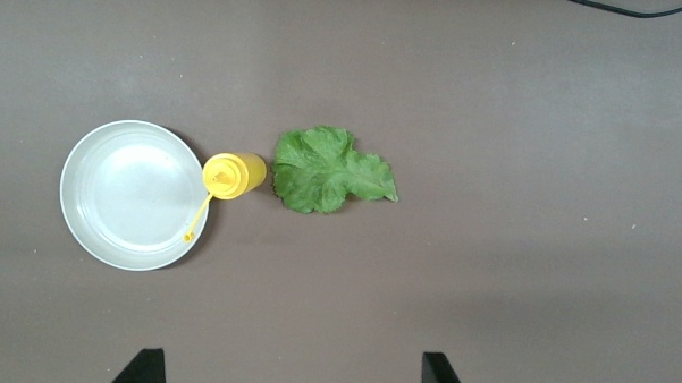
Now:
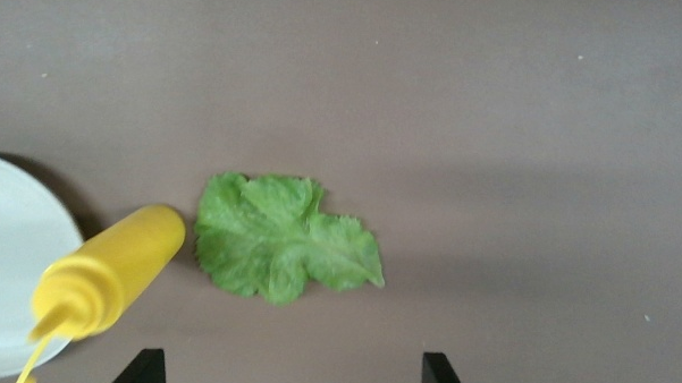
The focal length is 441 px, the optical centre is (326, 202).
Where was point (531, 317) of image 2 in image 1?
[502, 221]
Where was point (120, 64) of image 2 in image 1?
[226, 66]
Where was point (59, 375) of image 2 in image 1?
[181, 277]
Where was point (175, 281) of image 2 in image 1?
[260, 206]
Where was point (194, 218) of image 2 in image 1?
[272, 161]
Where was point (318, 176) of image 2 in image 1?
[350, 129]
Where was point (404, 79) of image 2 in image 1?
[402, 65]
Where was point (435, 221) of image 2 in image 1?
[429, 155]
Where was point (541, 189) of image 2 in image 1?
[498, 131]
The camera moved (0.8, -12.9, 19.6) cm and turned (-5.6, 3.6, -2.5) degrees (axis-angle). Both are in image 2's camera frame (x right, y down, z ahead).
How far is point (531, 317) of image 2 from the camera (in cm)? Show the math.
In image 1: (502, 221)
Lens distortion: small
With the camera's turn undone = (502, 221) rotated by (5.6, -3.6, 2.5) degrees = (471, 185)
Parallax in y = 185 − 317 = -132 px
Pixels from centre = 185 − 202 = -17 px
Depth = (focal length × move down − pixels from centre × move ahead) / parallax = (441 × (-12.9) − (-17) × 19.6) / (-132) = (-5688.9 − (-333.2)) / (-132) = -5355.7 / (-132) = 40.6 cm
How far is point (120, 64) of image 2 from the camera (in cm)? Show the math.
In image 1: (226, 66)
Lens distortion: small
With the camera's turn undone = (226, 66) rotated by (5.6, -3.6, 2.5) degrees = (199, 9)
Parallax in x = 199 − 120 = 79 px
Pixels from centre = 199 − 326 = -127 px
Depth = (focal length × move right − pixels from centre × move ahead) / parallax = (441 × 0.8 − (-127) × 19.6) / 79 = (352.8 − (-2489.2)) / 79 = 2842 / 79 = 36.0 cm
